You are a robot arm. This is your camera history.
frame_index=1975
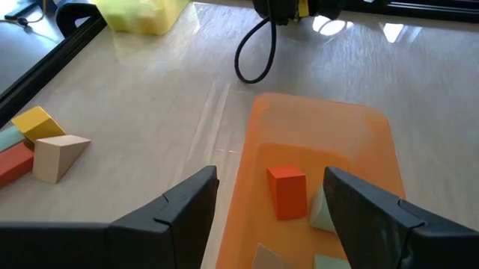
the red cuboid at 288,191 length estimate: 5 centimetres.
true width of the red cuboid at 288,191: 3 centimetres.
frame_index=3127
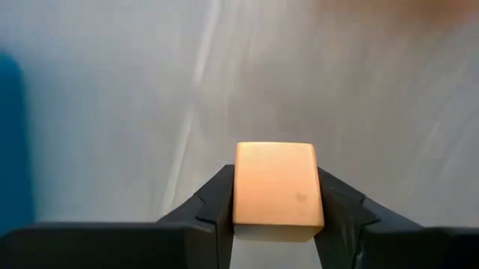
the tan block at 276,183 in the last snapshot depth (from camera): 8 centimetres.
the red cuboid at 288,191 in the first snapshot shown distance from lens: 22 centimetres.
